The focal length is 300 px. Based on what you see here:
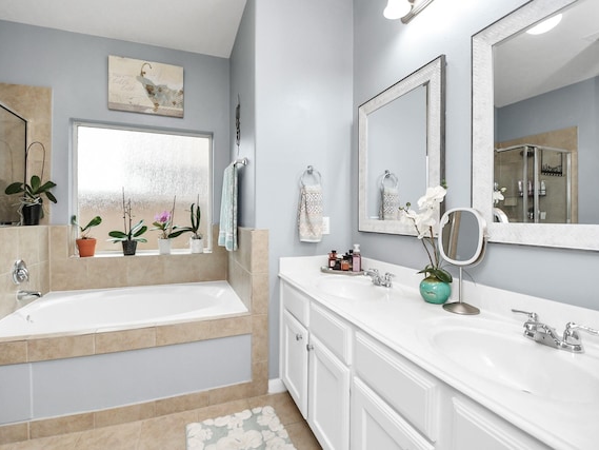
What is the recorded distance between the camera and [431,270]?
1.33m

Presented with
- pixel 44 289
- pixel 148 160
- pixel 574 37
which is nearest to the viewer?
pixel 574 37

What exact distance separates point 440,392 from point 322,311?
0.68 m

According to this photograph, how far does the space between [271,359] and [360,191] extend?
4.21 ft

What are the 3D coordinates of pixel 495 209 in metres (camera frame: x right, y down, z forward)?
(0.76, -0.06, 1.19)

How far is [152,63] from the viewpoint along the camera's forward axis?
2689 mm

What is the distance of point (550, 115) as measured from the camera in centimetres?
103

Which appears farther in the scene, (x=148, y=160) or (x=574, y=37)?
(x=148, y=160)

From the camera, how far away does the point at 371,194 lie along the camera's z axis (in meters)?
1.96

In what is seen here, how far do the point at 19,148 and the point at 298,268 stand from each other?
92.3 inches

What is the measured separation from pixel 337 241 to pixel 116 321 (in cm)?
191

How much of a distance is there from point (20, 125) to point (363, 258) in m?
2.79

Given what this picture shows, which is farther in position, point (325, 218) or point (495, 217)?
point (325, 218)

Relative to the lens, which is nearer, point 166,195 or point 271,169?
point 271,169

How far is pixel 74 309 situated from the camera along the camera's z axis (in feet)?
7.57

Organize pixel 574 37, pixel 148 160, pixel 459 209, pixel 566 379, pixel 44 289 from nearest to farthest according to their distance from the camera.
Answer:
pixel 566 379 < pixel 574 37 < pixel 459 209 < pixel 44 289 < pixel 148 160

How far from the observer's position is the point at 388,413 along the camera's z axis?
924 millimetres

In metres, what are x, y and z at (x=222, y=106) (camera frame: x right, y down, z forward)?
(-0.76, -1.16, 2.94)

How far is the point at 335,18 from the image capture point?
2.14 meters

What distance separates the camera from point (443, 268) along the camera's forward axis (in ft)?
4.68

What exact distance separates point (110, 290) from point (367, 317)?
2.38m

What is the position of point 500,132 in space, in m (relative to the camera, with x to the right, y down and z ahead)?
(0.77, -0.35, 1.17)

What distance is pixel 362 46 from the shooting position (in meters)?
2.06
